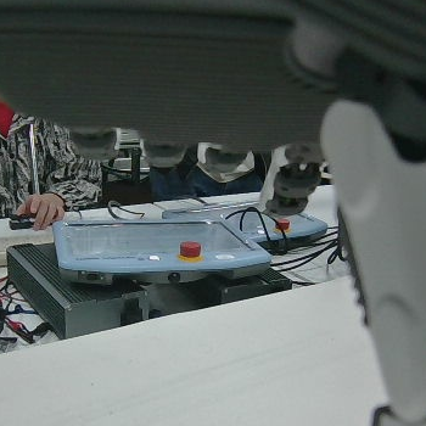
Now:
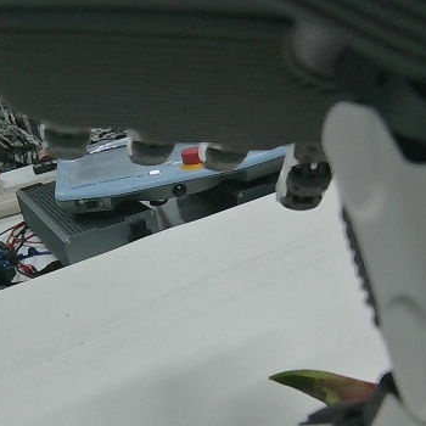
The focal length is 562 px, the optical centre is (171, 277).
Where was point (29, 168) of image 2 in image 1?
[5, 222]
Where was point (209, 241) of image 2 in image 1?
[213, 332]
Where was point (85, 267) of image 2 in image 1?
[100, 339]
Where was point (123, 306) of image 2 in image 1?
[144, 383]
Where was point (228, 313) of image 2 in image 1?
[241, 403]
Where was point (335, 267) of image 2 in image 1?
[326, 374]
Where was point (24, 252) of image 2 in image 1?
[11, 308]
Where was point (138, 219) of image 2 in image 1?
[132, 297]
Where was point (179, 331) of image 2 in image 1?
[200, 414]
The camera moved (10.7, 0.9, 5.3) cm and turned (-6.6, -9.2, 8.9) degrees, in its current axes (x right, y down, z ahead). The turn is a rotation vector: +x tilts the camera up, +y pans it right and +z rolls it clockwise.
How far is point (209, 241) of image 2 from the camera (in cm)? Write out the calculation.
In image 1: (213, 332)
Lens distortion: small
Corrected for the turn = (213, 332) rotated by (6.6, 9.2, -8.9) degrees = (308, 253)
Disparity in x = 308 − 209 = 99 px
Pixels from centre = 308 − 171 = 137 px
Depth = (focal length × move right − pixels from centre × move ahead) / disparity = (562 × 10.7 − 137 × 5.3) / 99 = (6013.4 − 726.1) / 99 = 5287.3 / 99 = 53.4 cm
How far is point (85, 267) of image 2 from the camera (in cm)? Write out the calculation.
In image 1: (100, 339)
Lens distortion: small
Corrected for the turn = (100, 339) rotated by (6.6, 9.2, -8.9) degrees = (196, 277)
Disparity in x = 196 − 85 = 111 px
Pixels from centre = 196 − 171 = 25 px
Depth = (focal length × move right − pixels from centre × move ahead) / disparity = (562 × 10.7 − 25 × 5.3) / 111 = (6013.4 − 132.5) / 111 = 5880.9 / 111 = 53.0 cm
